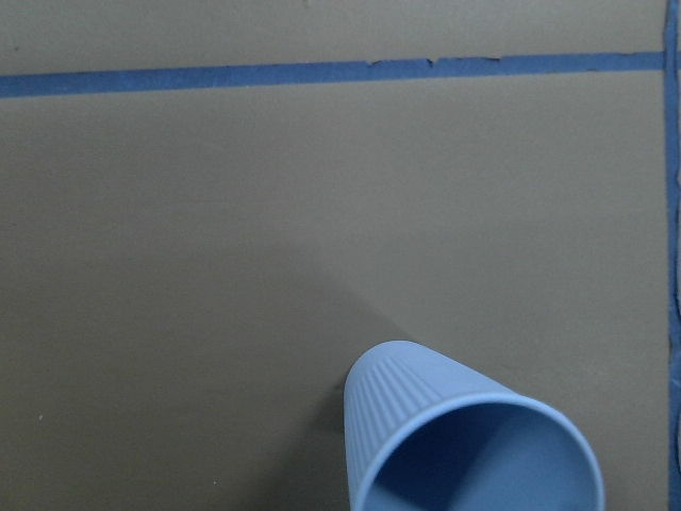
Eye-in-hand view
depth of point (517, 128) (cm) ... 25.9
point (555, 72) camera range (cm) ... 26.0
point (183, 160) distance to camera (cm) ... 23.8
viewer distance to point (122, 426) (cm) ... 24.4
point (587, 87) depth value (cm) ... 26.3
